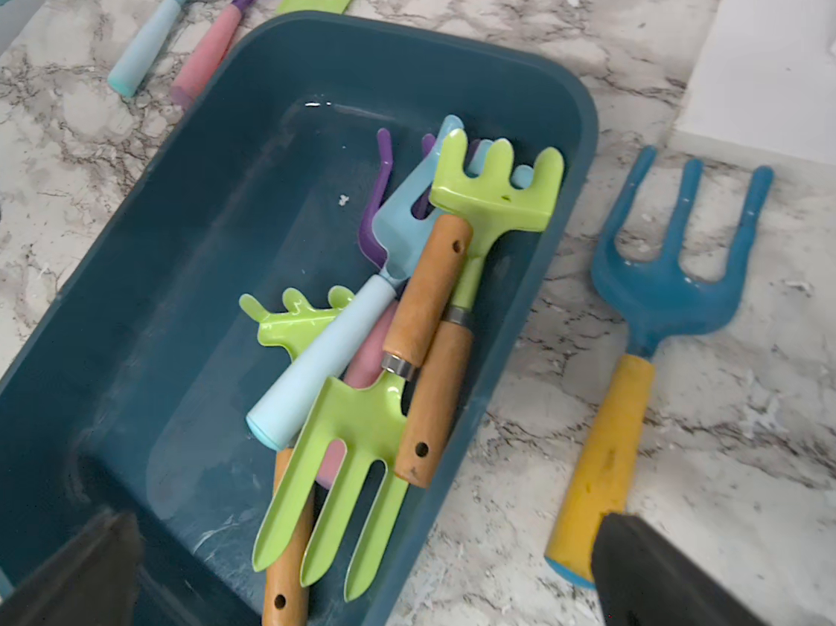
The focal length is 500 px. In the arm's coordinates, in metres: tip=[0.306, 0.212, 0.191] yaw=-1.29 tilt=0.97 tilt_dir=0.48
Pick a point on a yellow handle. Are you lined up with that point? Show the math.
Yellow handle: at (598, 486)
Going straight down, the gripper lands at: (455, 547)
Gap right in the image ≈ 0.069 m
Gap up in the image ≈ 0.024 m
Image right, in the arm's axes = (cos(yaw), sin(yaw)) = (cos(-1.29), sin(-1.29)) = (0.277, -0.961)
Image up, in the arm's axes = (-sin(yaw), cos(yaw)) = (0.961, 0.277)
Move = gap right × image right + gap up × image up = 0.069 × (0.277, -0.961) + 0.024 × (0.961, 0.277) = (0.042, -0.060) m
Target = tip + move = (0.306, 0.212) + (0.042, -0.060) = (0.348, 0.152) m
Distance to move = √(0.042² + (-0.060)²) = 0.073 m
Lined up (within 0.02 m)? 0.073 ≥ 0.02, so no
